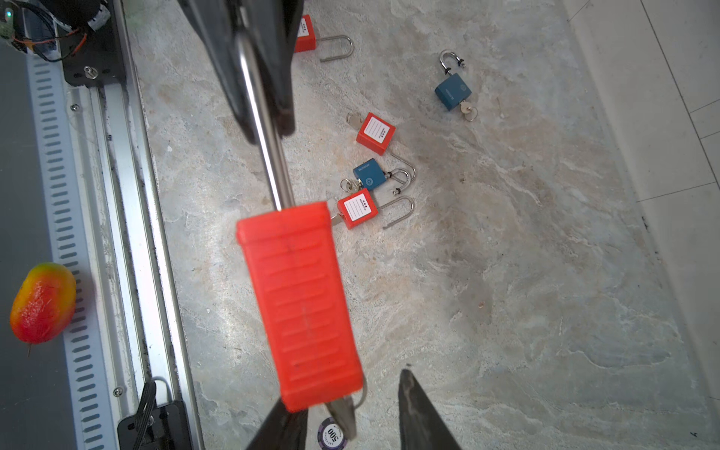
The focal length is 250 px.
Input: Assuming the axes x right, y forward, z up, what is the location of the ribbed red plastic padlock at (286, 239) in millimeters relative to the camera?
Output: -13, 56, 0
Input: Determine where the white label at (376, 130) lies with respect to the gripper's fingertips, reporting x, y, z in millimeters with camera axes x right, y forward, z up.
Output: 43, 274, 203
